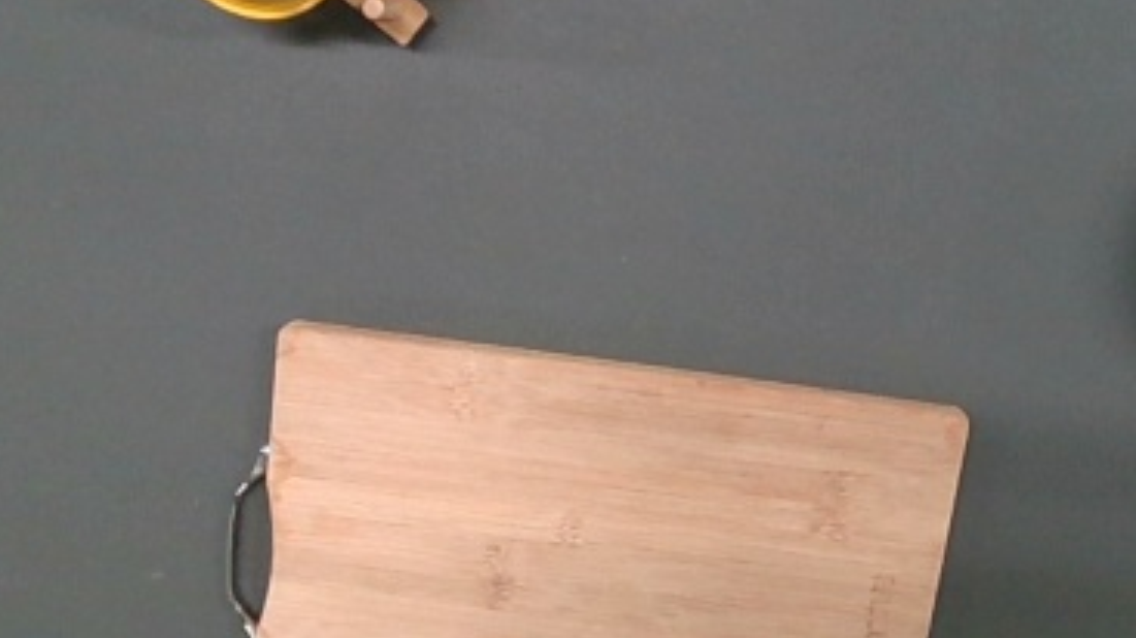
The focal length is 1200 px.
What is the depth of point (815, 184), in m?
0.561
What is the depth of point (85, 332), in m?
0.587
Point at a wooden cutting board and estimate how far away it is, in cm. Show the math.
Position in the image: (595, 589)
Opposite edges: (274, 549), (928, 633)
Apparent size = sqrt((928 - 274)^2 + (633 - 549)^2) = 659 px
Physical size ≈ 32.6 cm
Depth = focal length * physical size / apparent size = 1200 * 32.6 / 659 = 59.4 cm
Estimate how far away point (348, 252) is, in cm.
57.5
